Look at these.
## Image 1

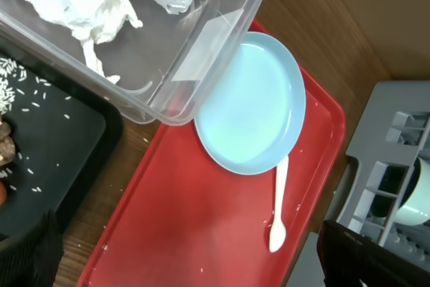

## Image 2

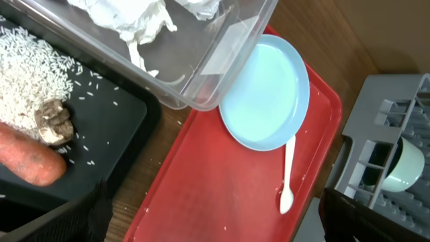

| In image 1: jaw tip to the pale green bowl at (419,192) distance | 44 centimetres. |
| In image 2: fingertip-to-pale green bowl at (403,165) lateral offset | Right 33 centimetres. |
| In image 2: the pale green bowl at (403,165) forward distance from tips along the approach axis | 24 centimetres. |
